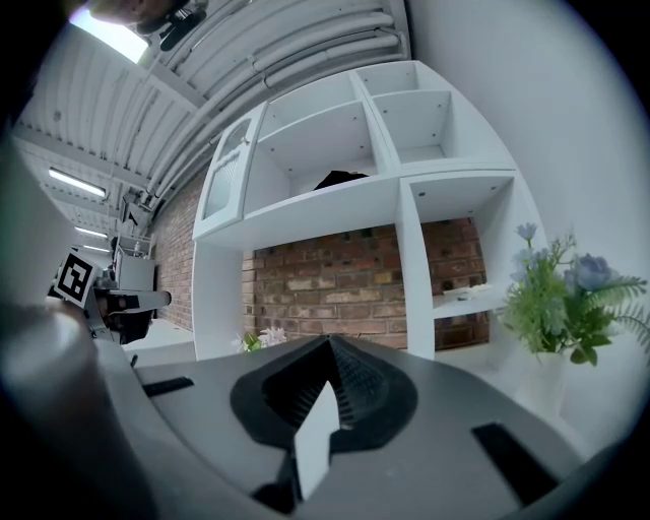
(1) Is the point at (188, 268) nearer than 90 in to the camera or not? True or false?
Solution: true
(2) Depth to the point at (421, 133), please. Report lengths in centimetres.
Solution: approx. 41 cm
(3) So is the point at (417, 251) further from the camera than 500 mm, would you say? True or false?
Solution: false
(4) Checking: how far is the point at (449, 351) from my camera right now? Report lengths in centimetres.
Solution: approx. 35 cm
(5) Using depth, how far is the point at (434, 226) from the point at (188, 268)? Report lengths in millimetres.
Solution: approx. 1701 mm
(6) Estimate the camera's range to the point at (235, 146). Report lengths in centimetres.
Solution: approx. 49 cm
